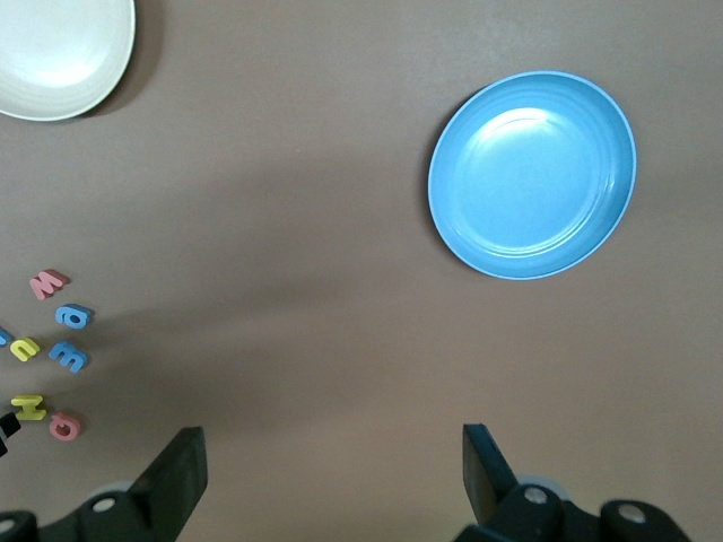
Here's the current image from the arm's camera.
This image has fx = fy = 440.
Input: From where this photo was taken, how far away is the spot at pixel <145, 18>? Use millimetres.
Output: 392mm
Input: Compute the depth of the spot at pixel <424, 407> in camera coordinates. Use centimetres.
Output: 52.5cm
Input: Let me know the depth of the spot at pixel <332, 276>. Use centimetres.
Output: 47.2cm
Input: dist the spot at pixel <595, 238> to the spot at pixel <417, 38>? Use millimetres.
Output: 261mm
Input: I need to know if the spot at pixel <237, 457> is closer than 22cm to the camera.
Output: No
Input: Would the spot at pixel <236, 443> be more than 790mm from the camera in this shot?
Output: No
